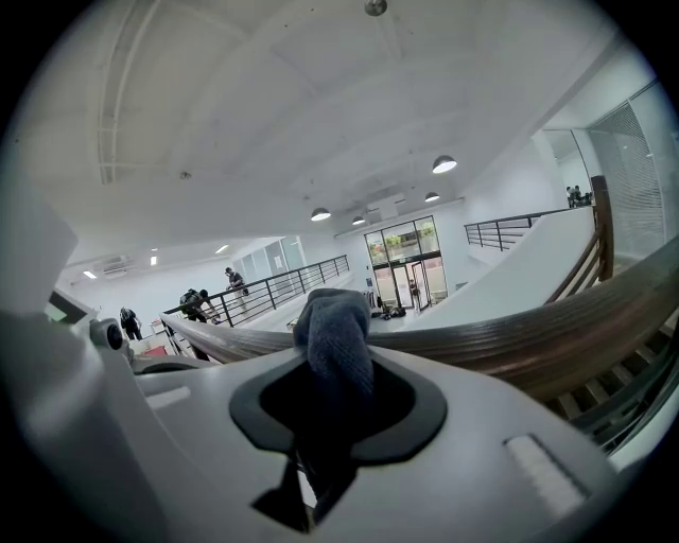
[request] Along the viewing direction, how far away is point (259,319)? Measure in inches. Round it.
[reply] It's about 135 inches away.
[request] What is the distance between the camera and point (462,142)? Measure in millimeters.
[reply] The camera is 2993 millimeters from point (462,142).
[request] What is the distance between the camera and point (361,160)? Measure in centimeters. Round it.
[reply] 373 centimeters or so.
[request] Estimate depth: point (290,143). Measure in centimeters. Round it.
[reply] 257 centimeters from the camera.
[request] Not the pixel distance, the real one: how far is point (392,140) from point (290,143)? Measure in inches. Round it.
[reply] About 91 inches, straight-line.
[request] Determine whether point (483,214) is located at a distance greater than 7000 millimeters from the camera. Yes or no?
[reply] no
